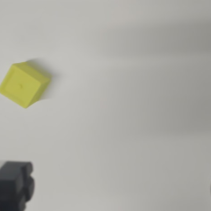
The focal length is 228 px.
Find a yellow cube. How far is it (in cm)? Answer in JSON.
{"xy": [24, 85], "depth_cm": 38.1}
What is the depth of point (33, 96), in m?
0.387
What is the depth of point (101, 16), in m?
0.404
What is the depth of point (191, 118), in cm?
45.5
